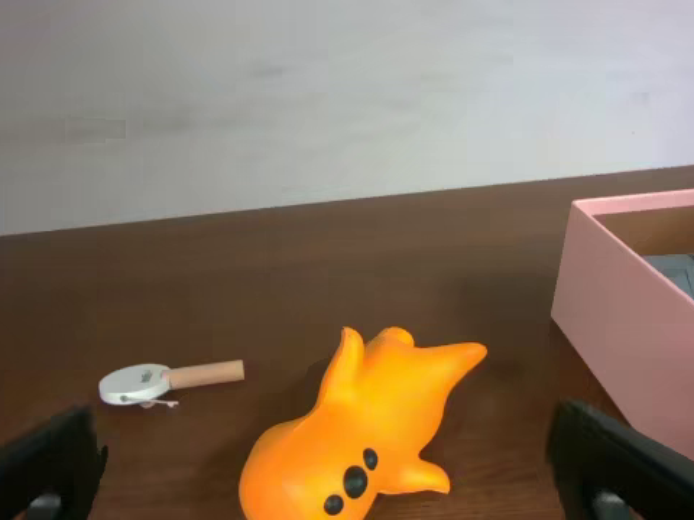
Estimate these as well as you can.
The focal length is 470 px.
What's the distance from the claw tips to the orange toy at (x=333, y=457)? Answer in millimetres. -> 131 mm
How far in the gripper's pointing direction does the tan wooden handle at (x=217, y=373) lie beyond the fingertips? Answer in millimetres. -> 199 mm
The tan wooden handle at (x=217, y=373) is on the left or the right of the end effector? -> Left
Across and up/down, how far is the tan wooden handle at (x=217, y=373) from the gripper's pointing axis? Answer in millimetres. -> Left 81 mm and down 151 mm
